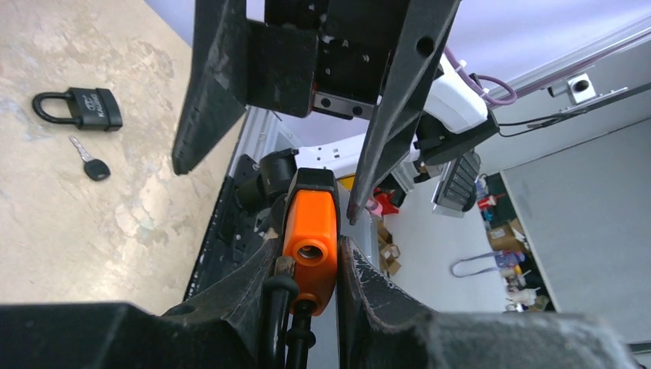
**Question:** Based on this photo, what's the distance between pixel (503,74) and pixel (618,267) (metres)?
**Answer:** 2.397 m

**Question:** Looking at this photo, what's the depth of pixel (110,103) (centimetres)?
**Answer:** 43.6 cm

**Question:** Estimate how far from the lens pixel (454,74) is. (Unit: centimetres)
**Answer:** 36.9 cm

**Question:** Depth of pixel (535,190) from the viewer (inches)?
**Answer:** 113.0 in

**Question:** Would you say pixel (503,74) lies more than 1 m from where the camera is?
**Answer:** No

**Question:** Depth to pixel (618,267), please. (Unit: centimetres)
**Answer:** 228.3 cm

